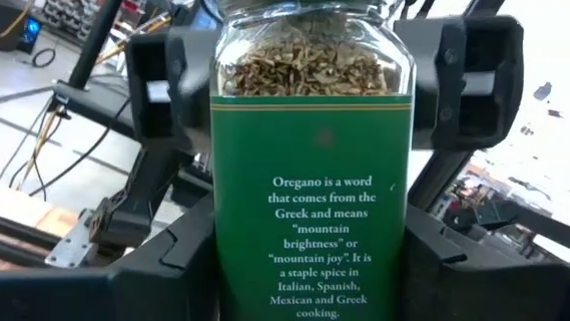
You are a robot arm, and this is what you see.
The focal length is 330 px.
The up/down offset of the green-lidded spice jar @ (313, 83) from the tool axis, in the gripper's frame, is 4.4 centimeters up.
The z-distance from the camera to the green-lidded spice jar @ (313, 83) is 6.9 centimeters.
